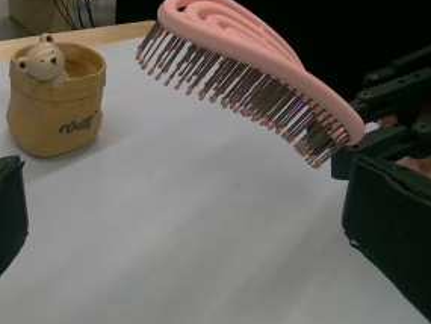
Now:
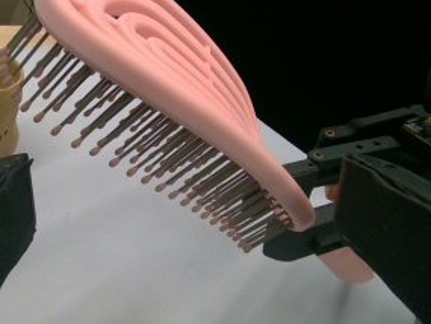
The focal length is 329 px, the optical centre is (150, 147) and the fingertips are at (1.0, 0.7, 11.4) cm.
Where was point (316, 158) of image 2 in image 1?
[364, 97]
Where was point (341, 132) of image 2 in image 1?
[383, 73]
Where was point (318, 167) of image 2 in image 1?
[366, 104]
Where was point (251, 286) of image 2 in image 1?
[322, 219]
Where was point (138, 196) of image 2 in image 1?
[214, 150]
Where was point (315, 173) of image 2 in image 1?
[365, 108]
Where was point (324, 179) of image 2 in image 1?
[374, 114]
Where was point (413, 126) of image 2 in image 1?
out of view
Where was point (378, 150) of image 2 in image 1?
[419, 80]
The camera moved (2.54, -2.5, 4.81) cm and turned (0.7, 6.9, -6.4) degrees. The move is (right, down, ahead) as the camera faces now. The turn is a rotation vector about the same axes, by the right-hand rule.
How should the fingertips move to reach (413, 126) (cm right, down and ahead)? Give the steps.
Same point in image 1: out of view, so can't triangulate
Depth: about 17.9 cm
Right of the camera: about 14.5 cm
Down from the camera: about -1.1 cm
Offset = (right, down, depth) - fingertips = (14.5, -1.1, 17.9) - (1.0, 0.7, 11.4) = (13.5, -1.8, 6.5) cm
Would the fingertips close on that exact spot? no
